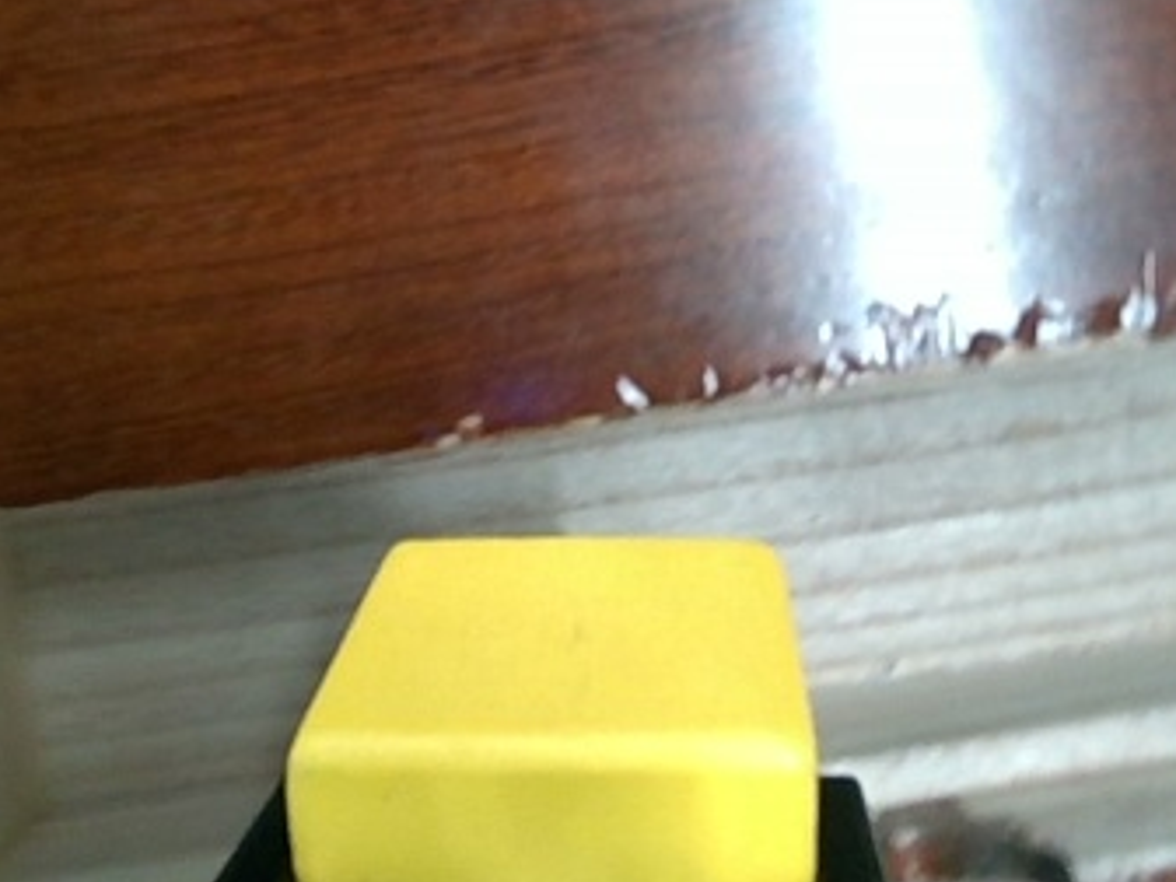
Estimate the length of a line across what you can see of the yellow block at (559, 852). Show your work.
Actual span ≈ 5.0 cm
Opposite edges: (295, 852), (813, 852)
Span in pixels = 813 - 295 = 518 px
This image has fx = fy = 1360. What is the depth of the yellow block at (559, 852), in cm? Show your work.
Depth = focal length · actual span / span in pixels = 1360 · 5.0 / 518 = 13.1 cm
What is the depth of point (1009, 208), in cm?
17.8
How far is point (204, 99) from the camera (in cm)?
17.1
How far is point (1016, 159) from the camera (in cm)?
17.8
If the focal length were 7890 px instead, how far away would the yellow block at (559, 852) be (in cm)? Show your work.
Depth = focal length · actual span / span in pixels = 7890 · 5.0 / 518 = 76.2 cm
